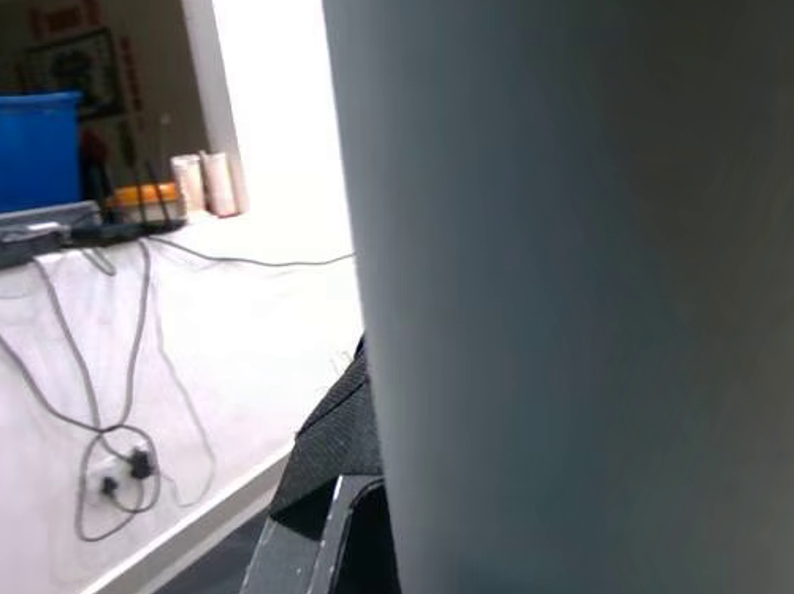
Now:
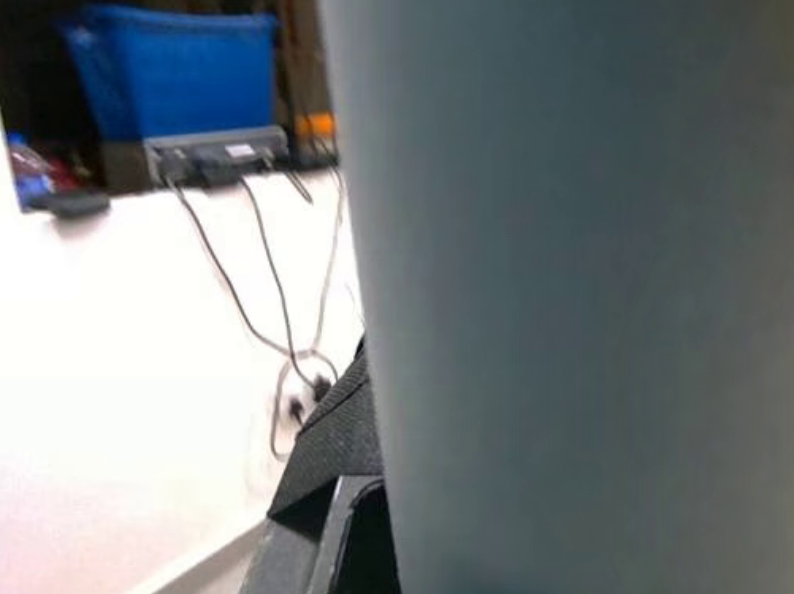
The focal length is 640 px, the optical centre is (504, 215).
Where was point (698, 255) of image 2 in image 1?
out of view
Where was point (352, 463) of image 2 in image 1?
on the gripper
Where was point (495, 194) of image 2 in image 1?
out of view
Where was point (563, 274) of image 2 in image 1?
out of view
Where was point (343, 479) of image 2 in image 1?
on the gripper
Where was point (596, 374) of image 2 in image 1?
out of view
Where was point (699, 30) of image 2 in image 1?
out of view
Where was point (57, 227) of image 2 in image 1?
out of view
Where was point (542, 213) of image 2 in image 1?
out of view
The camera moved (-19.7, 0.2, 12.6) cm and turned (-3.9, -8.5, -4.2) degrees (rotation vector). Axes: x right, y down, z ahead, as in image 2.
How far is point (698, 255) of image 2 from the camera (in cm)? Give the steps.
In image 1: out of view, so can't triangulate
Estimated depth ~ 4.3 cm
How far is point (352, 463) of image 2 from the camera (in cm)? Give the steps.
In image 1: it moves with the camera, so can't triangulate
Estimated depth ~ 6.8 cm
